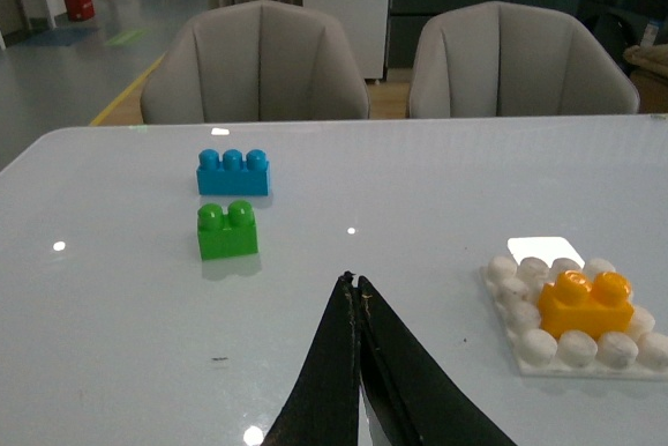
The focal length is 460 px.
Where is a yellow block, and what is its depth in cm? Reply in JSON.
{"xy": [586, 304], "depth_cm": 37.9}
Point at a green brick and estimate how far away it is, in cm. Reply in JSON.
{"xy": [229, 229], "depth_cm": 49.7}
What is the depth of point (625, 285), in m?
0.377
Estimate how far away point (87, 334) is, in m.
0.428
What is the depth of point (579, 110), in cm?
94.8
